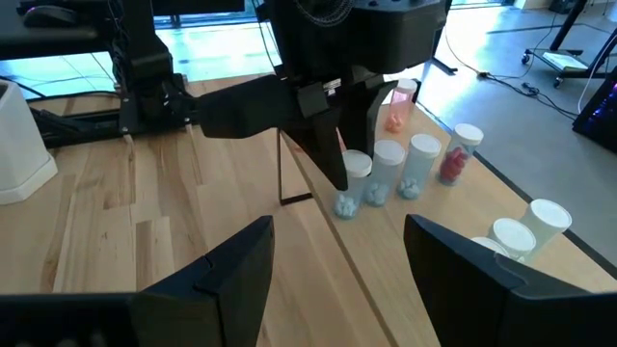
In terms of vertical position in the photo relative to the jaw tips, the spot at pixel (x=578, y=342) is further down.
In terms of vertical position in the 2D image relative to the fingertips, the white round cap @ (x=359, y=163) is further up.
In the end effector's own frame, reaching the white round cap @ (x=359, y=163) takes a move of 2.6cm to the right, 2.8cm down and 15.0cm forward.
